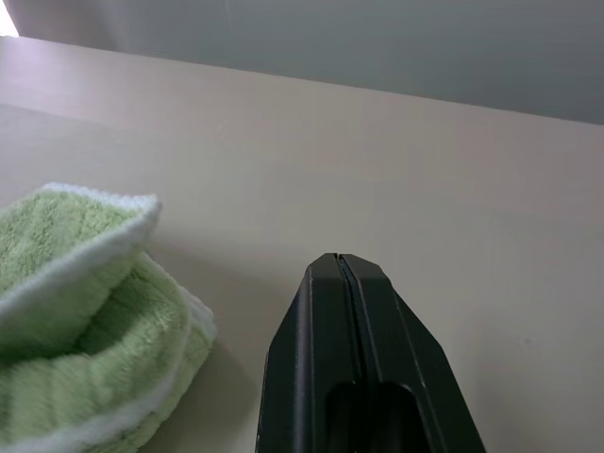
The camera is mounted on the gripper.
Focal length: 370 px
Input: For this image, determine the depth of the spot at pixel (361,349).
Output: 2.4 in
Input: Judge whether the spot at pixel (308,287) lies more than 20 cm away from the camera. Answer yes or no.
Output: no
